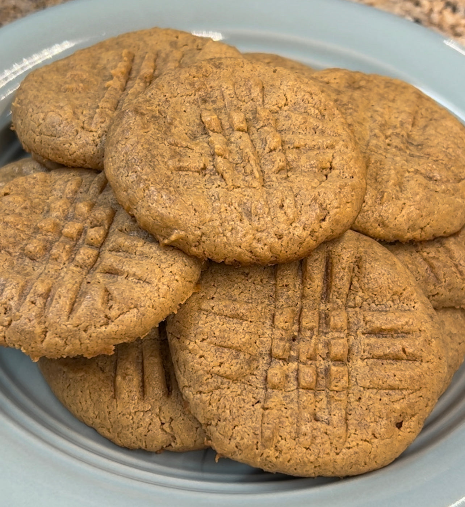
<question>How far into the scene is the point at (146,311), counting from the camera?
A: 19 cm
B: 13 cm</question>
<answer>A</answer>
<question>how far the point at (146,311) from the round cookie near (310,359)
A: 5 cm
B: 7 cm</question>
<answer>A</answer>
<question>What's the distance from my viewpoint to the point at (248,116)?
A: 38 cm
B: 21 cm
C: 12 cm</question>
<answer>B</answer>
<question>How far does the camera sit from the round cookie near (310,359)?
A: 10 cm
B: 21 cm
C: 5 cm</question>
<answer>B</answer>
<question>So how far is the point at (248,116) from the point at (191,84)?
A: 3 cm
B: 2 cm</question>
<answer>B</answer>
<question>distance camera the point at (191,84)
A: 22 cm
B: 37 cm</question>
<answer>A</answer>
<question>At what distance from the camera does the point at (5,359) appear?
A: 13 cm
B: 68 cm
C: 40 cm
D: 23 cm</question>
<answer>D</answer>
